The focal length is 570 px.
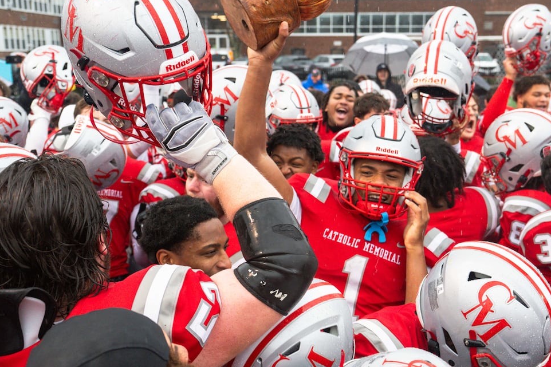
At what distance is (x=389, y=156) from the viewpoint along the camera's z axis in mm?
3251

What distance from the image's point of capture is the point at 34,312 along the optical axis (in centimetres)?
168

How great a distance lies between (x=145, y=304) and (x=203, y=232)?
166 centimetres

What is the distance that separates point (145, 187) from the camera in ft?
16.5

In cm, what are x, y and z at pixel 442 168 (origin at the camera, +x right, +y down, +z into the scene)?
(110, -10, 372)

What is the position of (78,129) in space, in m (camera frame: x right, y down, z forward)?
(-1.40, -0.38, 4.17)

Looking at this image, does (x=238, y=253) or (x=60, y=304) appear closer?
(x=60, y=304)

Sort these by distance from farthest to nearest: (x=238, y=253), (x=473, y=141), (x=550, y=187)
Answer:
(x=473, y=141), (x=550, y=187), (x=238, y=253)

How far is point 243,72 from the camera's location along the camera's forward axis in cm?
462

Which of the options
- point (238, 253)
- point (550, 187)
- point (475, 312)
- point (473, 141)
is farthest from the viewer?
point (473, 141)

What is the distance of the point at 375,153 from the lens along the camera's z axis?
3.29 meters

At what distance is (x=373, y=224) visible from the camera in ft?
10.8

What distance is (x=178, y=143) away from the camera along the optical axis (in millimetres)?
1911

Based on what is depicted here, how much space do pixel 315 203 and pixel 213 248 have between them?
66 centimetres

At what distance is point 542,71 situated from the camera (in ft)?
67.8

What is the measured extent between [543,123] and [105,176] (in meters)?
3.57

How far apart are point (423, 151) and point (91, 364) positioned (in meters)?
3.01

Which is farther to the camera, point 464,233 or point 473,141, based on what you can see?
point 473,141

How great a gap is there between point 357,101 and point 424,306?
4.01 metres

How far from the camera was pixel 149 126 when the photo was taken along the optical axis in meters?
1.94

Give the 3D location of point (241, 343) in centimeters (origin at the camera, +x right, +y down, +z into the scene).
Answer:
(-10, 50, 176)

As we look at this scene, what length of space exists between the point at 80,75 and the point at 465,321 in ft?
5.80
